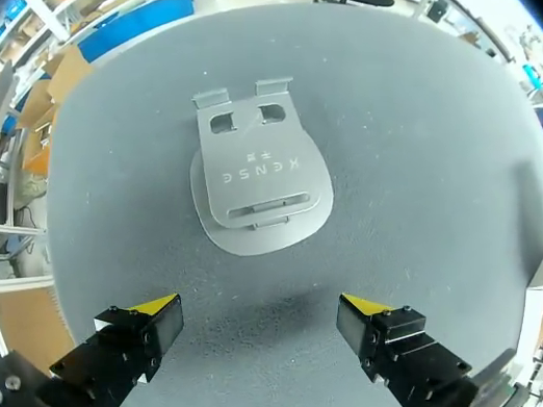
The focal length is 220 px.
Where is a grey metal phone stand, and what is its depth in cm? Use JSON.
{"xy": [255, 180], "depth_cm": 11.3}
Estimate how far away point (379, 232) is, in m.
0.131
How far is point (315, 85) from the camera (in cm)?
14.4
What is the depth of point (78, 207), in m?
0.136
